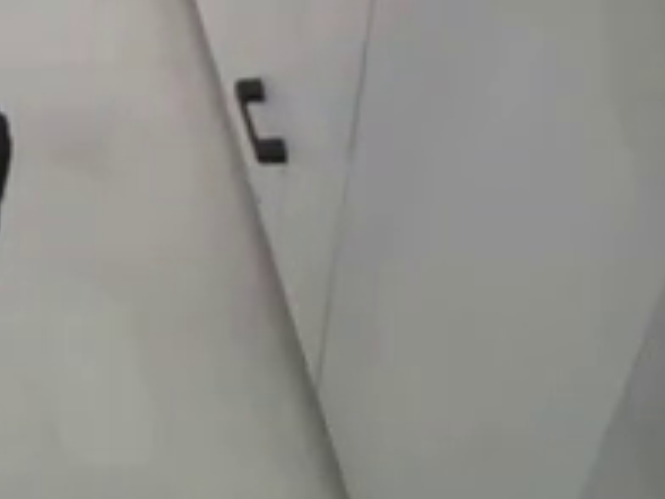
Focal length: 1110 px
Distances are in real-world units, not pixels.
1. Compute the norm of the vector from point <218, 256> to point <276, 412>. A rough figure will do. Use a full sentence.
A string stretched from point <218, 256> to point <276, 412> would measure 176 millimeters.
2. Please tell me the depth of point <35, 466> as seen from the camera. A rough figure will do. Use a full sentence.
The range from the camera to point <35, 466> is 851 millimeters.
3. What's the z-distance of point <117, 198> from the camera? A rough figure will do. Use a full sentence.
From the viewpoint of this photo, point <117, 198> is 1069 millimeters away.
